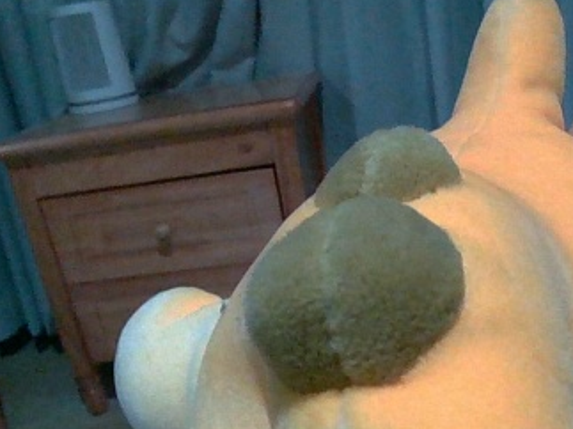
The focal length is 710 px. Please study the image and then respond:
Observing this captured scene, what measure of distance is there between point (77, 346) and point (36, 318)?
37.2cm

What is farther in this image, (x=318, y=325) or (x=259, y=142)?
(x=259, y=142)

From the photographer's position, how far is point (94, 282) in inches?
47.38

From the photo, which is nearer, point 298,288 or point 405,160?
point 298,288

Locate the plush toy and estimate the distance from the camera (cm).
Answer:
(497, 369), 7.3 cm

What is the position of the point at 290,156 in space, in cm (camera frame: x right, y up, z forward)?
(0.7, 8.5, 107.2)

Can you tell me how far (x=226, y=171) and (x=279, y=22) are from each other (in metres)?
0.377

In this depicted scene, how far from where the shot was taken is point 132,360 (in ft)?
0.609

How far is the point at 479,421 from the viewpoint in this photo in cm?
7.0

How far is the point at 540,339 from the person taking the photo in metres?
0.079

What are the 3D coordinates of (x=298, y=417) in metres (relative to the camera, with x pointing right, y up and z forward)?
(0.001, -0.022, 0.074)

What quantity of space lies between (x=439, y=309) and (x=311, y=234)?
1.6cm

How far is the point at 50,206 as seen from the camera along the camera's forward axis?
118.0 cm

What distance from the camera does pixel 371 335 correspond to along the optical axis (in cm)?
6.9

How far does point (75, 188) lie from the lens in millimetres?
1159

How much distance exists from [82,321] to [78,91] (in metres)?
0.432

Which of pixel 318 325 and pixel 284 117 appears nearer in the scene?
pixel 318 325

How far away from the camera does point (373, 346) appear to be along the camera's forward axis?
6.9cm
